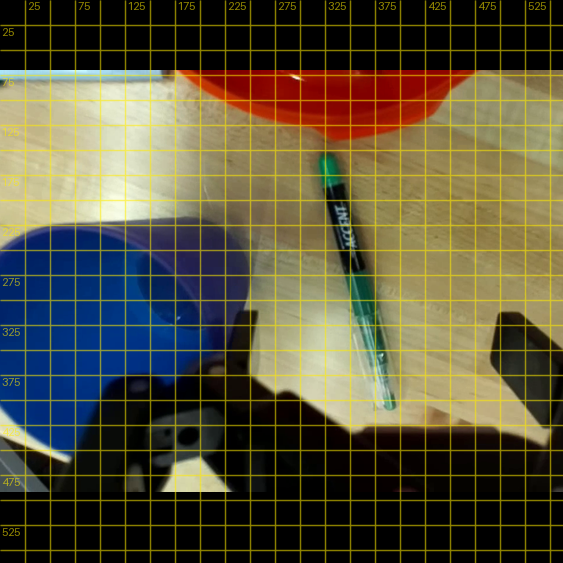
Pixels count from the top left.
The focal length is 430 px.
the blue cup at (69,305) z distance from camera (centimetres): 18.3
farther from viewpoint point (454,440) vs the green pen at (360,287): green pen at (360,287)
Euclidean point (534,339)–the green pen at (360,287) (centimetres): 8.5
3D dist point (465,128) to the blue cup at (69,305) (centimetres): 18.9
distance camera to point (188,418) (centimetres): 11.0
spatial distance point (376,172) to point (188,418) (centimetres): 14.2
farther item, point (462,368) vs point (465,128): point (462,368)
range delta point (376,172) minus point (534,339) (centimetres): 7.0
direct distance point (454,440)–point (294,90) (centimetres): 15.8
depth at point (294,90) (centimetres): 19.1
